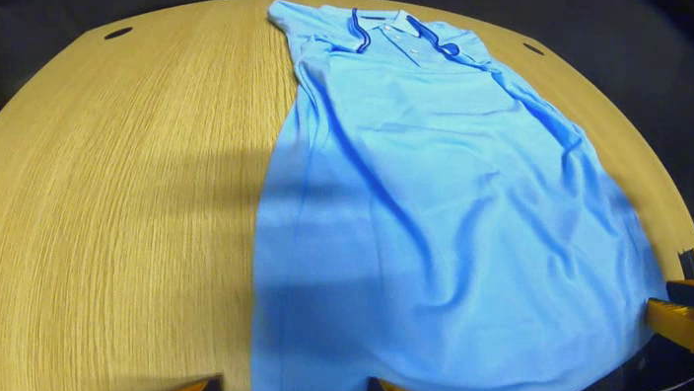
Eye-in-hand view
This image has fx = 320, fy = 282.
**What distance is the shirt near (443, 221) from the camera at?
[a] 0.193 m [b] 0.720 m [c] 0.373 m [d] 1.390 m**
[a]

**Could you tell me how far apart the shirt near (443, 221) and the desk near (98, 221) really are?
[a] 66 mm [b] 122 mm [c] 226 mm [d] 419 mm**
[c]

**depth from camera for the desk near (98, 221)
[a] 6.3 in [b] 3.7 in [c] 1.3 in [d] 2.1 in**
[a]

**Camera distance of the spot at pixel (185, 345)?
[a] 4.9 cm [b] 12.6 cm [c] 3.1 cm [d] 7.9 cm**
[b]

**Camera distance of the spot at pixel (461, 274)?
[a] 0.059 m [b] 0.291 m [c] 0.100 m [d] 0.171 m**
[d]

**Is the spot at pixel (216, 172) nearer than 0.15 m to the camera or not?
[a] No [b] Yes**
[a]

